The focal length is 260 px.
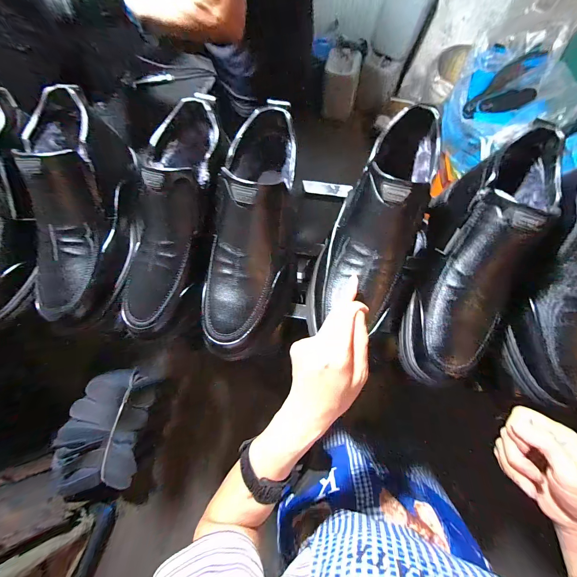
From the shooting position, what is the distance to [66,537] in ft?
2.975

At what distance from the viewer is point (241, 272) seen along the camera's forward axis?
0.979ft

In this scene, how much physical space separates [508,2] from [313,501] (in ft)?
6.911

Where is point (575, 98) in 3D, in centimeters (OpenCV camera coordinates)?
(98.4, -65.1, 87.7)

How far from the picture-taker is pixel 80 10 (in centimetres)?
74.2

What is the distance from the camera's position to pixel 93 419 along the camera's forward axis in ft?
3.187

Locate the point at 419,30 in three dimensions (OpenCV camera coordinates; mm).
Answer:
(691, -1358, 1347)

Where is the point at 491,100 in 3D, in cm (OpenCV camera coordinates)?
(81.2, -75.4, 102.5)

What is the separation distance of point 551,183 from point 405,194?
0.165 meters

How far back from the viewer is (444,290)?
0.934 feet

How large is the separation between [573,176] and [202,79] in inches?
42.87

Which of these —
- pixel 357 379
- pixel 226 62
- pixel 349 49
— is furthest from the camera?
pixel 349 49

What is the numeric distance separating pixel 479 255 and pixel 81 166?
0.450 meters

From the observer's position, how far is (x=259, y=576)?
0.243 metres

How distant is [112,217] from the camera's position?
1.101ft

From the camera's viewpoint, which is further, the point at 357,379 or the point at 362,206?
the point at 362,206

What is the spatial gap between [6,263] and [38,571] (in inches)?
45.11

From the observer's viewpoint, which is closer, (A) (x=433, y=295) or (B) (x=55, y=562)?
(A) (x=433, y=295)

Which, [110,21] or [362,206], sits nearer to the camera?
[362,206]

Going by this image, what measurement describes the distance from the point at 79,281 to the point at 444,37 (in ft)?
6.691

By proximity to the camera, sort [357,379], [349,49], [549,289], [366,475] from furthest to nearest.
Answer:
[349,49] → [366,475] → [549,289] → [357,379]

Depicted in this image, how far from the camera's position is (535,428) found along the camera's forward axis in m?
0.252

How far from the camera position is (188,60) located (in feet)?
3.009
